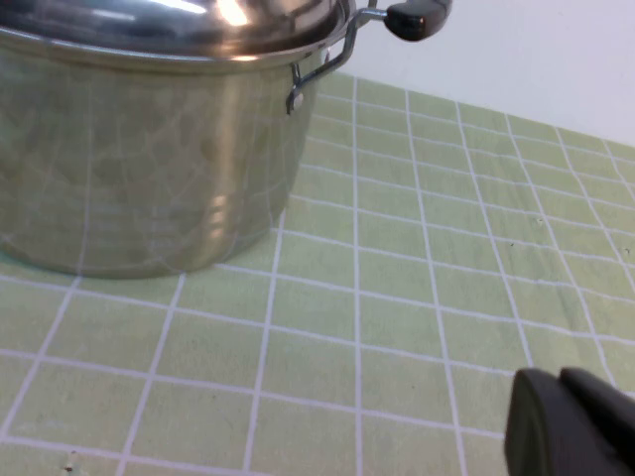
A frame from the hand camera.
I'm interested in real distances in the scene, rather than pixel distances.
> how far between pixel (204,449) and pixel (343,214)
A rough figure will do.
Roughly 0.20 meters in a straight line.
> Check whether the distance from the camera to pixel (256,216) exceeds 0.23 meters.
yes
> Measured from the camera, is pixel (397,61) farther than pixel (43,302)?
yes
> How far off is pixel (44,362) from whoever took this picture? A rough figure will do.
Depth: 0.27 meters.
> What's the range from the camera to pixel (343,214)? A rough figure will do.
About 0.41 meters.
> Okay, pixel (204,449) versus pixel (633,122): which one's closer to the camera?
Pixel (204,449) is the nearer one.
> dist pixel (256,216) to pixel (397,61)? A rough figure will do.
Straight line: 0.29 meters.
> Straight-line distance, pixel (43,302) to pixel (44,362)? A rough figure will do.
It comes to 0.04 meters.
